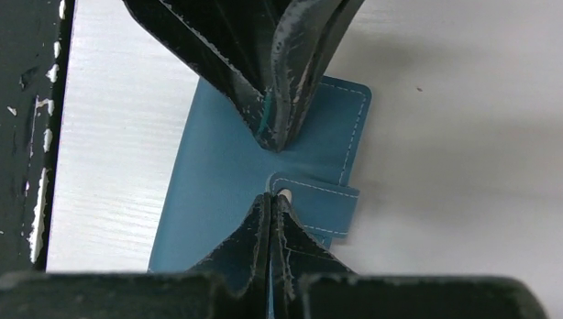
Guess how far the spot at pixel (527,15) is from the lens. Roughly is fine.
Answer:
Maybe 17 centimetres.
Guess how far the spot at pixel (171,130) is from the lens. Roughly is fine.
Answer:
Maybe 19 centimetres.
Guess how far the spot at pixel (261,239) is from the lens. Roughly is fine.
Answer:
Maybe 10 centimetres.
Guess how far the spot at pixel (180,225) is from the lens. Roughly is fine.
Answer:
Maybe 18 centimetres.
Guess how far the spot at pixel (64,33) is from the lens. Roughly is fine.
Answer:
Maybe 20 centimetres.
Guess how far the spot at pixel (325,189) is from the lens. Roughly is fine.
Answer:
Maybe 17 centimetres.
